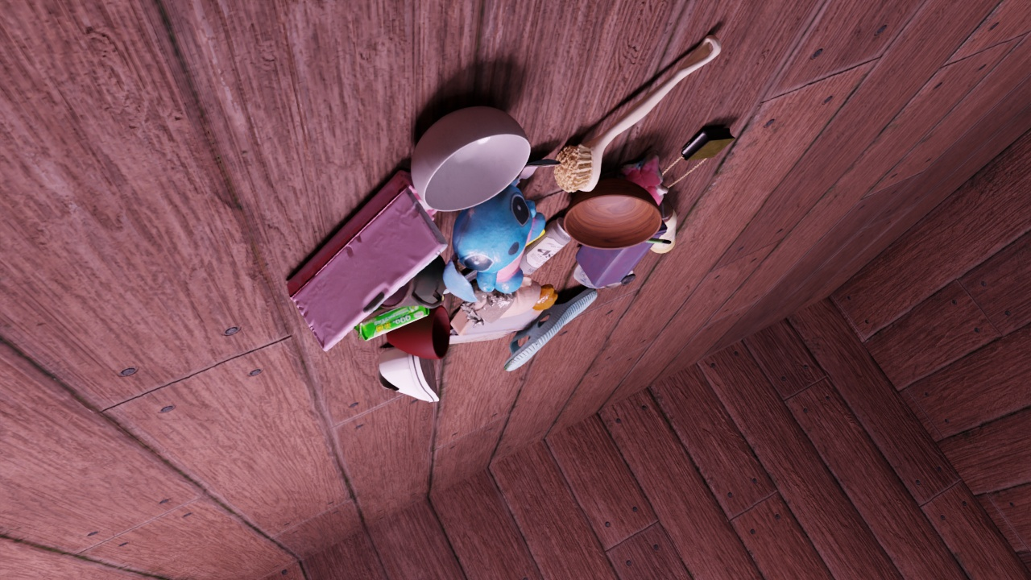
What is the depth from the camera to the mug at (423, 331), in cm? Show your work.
Edges: (386, 333), (450, 333)
Real span across the view ≈ 10.5 cm
Span in the image = 450 - 386 = 64 px
Focal length ≈ 740 px
Distance = focal length · real span / span in the image = 740 · 10.5 / 64 = 121.4 cm
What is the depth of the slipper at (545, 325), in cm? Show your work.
Edges: (503, 368), (593, 288)
Real span across the view ≈ 24.7 cm
Span in the image = √((593 - 503)² + (368 - 288)²) = 120 px
Distance = focal length · real span / span in the image = 740 · 24.7 / 120 = 152.3 cm
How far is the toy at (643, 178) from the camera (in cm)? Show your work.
Edges: (643, 160), (658, 205)
Real span across the view ≈ 7.4 cm
Span in the image = √((658 - 643)² + (205 - 160)²) = 47 px
Distance = focal length · real span / span in the image = 740 · 7.4 / 47 = 116.5 cm
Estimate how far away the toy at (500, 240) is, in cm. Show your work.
Edges: (517, 178), (469, 302)
Real span across the view ≈ 18.4 cm
Span in the image = √((517 - 469)² + (302 - 178)²) = 133 px
Distance = focal length · real span / span in the image = 740 · 18.4 / 133 = 102.4 cm
